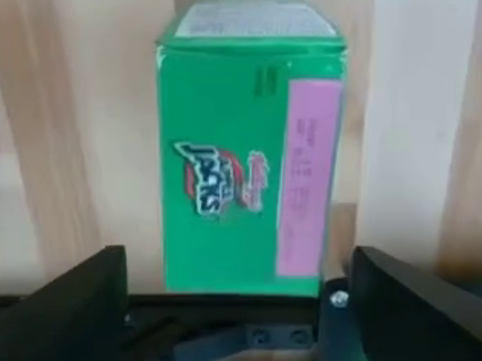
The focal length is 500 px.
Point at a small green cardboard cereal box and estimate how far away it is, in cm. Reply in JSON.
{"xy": [247, 136], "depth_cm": 11.8}
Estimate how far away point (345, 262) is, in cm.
27.5
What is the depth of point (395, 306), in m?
0.088
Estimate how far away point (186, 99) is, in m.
0.116
